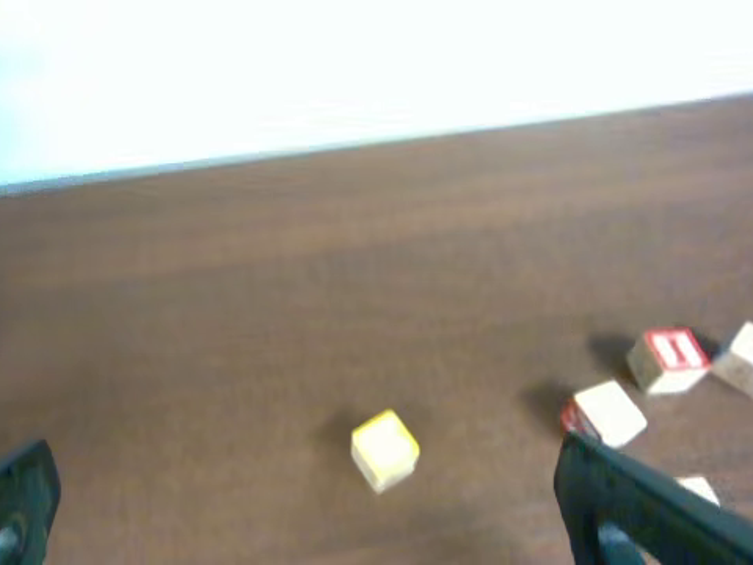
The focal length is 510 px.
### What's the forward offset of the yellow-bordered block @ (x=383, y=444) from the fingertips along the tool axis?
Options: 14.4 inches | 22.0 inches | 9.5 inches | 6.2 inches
6.2 inches

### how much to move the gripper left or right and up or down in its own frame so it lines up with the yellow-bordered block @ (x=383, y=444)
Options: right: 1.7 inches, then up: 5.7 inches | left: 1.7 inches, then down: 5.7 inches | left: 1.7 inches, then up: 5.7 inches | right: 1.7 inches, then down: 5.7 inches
right: 1.7 inches, then down: 5.7 inches

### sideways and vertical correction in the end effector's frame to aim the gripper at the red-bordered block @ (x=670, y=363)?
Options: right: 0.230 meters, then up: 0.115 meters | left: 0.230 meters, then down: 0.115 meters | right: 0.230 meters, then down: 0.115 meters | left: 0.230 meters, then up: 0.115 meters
right: 0.230 meters, then down: 0.115 meters

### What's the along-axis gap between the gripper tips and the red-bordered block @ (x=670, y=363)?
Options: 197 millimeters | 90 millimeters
197 millimeters

